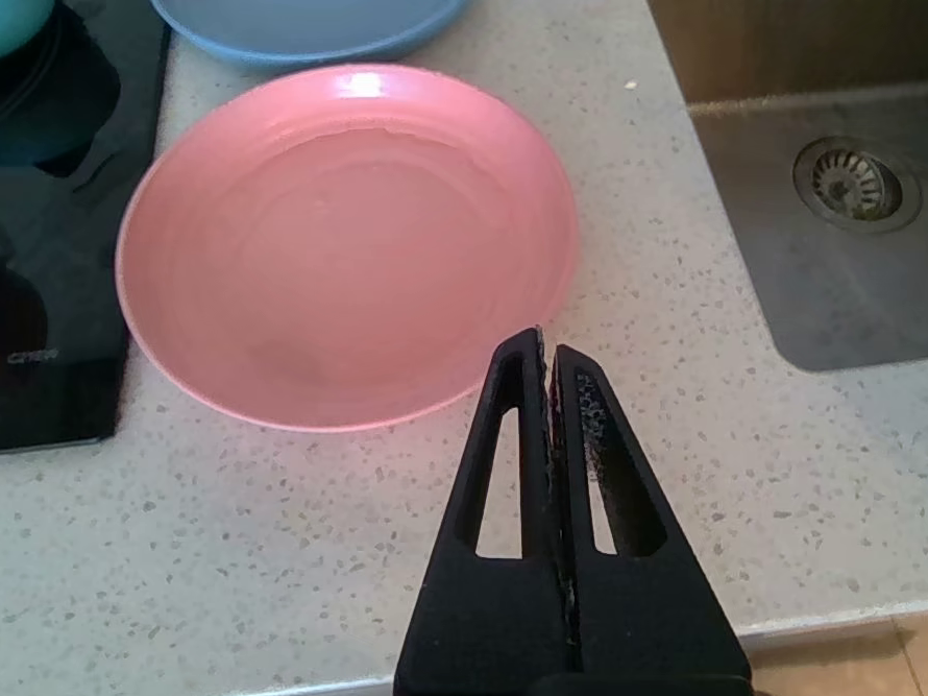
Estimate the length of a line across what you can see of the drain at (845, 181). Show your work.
Actual size ≈ 11.6 cm
Opposite edges: (797, 157), (915, 216)
Size in the image = √((915 − 797)² + (216 − 157)²) = 132 px
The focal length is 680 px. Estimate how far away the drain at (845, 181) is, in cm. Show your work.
Distance from the camera = focal length × actual size / size in the image = 680 × 11.6 / 132 = 59.8 cm
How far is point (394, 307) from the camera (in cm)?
32.1
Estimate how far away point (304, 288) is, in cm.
32.6
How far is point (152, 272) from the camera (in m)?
0.308
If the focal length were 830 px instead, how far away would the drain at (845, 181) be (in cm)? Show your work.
Distance from the camera = focal length × actual size / size in the image = 830 × 11.6 / 132 = 72.9 cm
